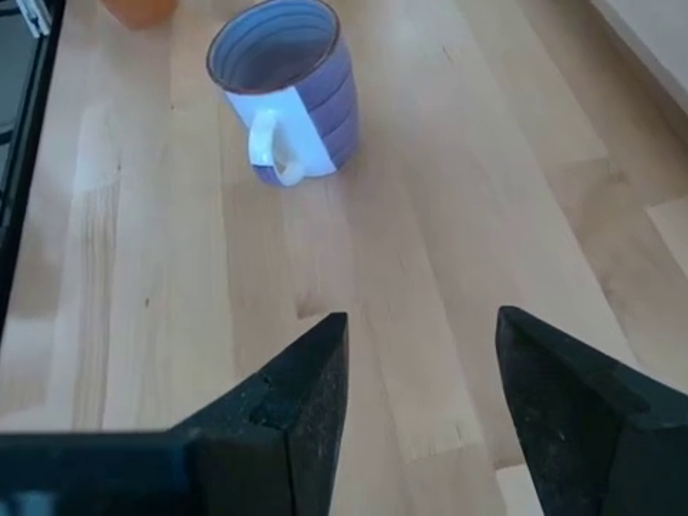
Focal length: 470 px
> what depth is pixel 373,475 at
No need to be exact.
0.25m
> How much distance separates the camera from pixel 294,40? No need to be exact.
0.31m
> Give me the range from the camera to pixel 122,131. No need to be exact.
0.45m
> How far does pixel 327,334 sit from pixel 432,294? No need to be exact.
0.21m
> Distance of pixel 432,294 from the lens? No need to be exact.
0.29m
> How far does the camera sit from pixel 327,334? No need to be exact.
0.09m
